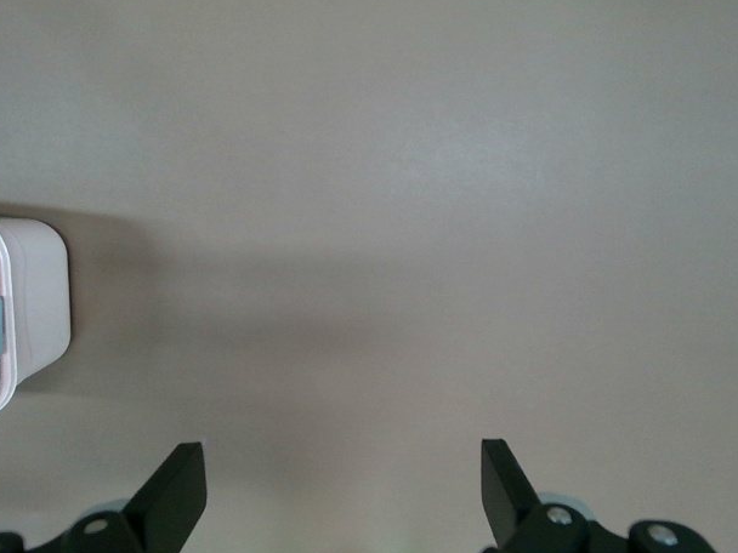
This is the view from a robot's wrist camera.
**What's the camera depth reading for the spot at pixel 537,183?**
From where the picture was taken, the spot at pixel 537,183 is about 58 cm away.

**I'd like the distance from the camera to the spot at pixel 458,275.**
As far as I can tell, the spot at pixel 458,275 is 61 cm from the camera.

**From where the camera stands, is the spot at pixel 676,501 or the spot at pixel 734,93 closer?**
Of the spot at pixel 734,93 and the spot at pixel 676,501, the one nearer the lens is the spot at pixel 734,93.

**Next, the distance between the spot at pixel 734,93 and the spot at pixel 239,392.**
The estimated distance from the spot at pixel 239,392 to the spot at pixel 734,93 is 73 cm.

